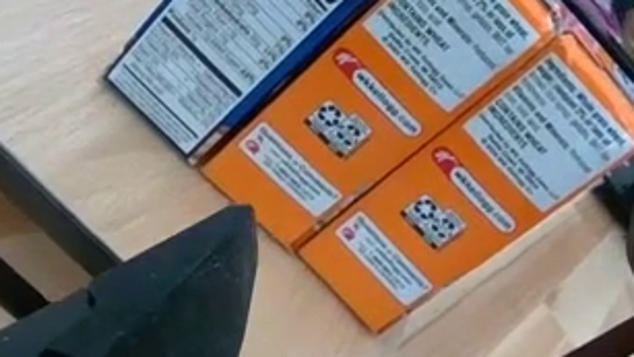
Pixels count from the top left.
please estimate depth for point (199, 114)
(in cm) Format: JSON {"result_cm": 21.6}
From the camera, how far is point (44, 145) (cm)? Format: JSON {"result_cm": 19.6}
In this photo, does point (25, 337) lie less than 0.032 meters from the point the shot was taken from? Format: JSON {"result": false}
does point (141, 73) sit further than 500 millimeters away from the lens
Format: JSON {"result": false}
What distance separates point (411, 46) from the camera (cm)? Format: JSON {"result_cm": 18.2}
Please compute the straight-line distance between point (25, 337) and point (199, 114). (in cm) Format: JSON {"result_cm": 15.0}
